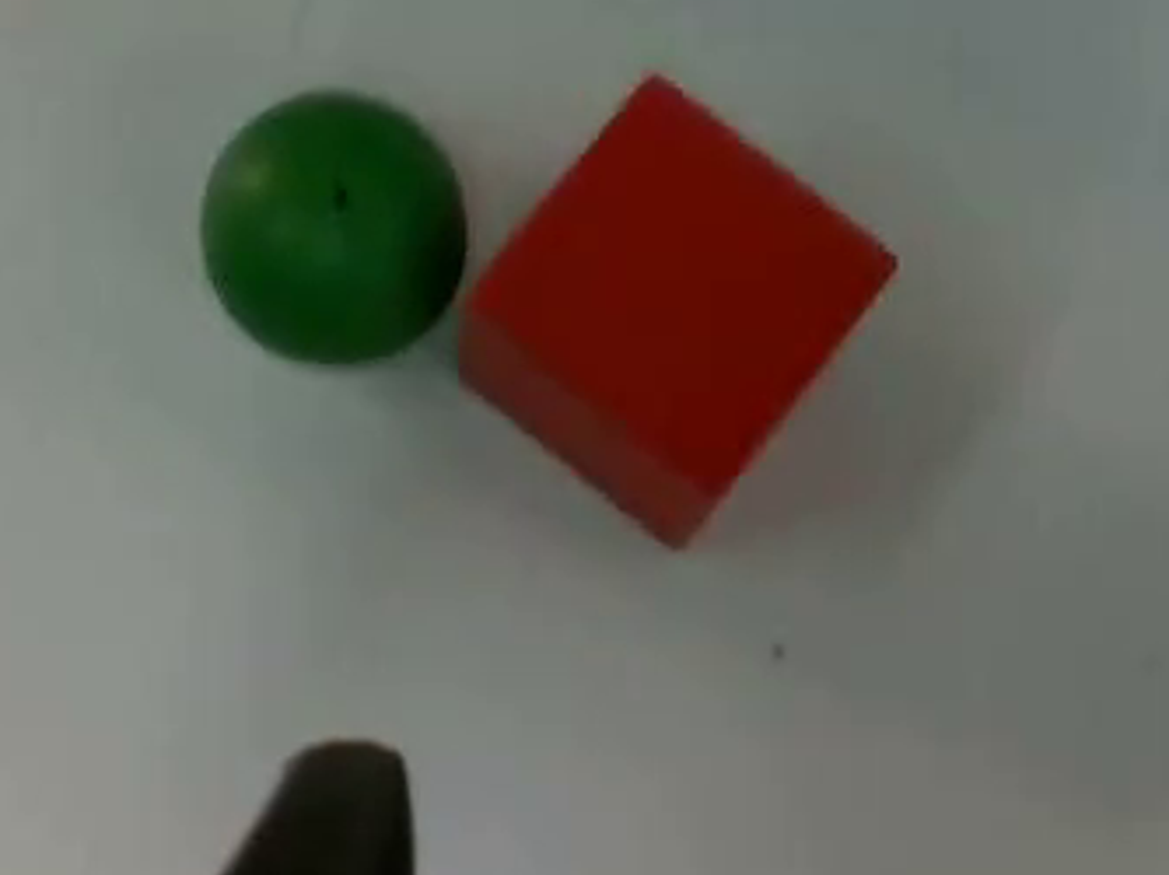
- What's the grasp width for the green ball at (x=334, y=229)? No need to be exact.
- roughly 43mm
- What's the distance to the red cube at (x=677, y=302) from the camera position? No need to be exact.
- roughly 325mm
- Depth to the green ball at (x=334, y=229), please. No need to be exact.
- roughly 333mm
